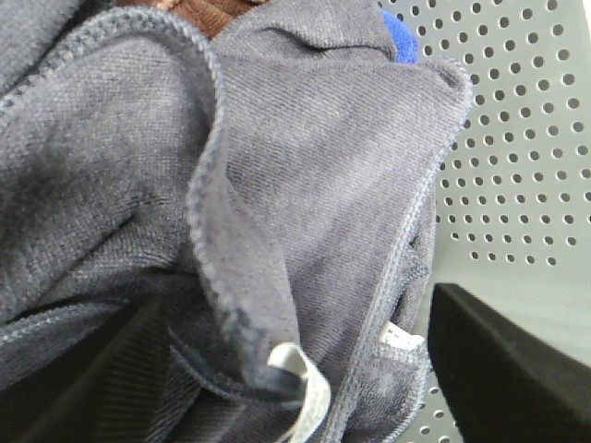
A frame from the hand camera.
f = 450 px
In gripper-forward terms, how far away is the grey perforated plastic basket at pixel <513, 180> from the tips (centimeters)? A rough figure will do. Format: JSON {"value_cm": 11}
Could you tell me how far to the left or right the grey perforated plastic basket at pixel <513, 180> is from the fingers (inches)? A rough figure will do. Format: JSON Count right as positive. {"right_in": 4}
